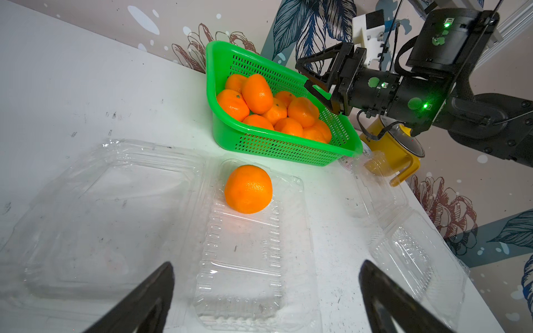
**Relative to the hand, does the green basket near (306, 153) fall on the left or right? Reply in plain English.**
That's right.

**How far must you still advance to be level with the green basket? I need it in meters. Reply in plain English.**
0.311 metres forward.

